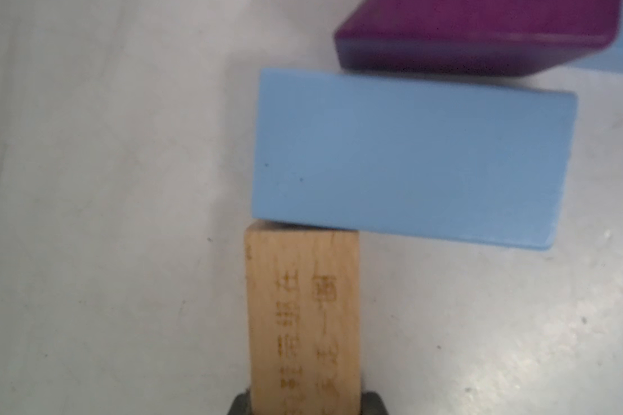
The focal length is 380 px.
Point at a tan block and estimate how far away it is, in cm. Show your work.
Location: (302, 312)
Edge pixels: (250, 377), (360, 375)
Apparent size = sqrt((360 - 250)**2 + (377 - 375)**2) = 110 px
True size ~ 2.3 cm
Distance = focal length * true size / apparent size = 380 * 2.3 / 110 = 7.9 cm
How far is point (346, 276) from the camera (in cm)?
7.5
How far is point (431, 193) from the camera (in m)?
0.07
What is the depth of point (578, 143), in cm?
7.9
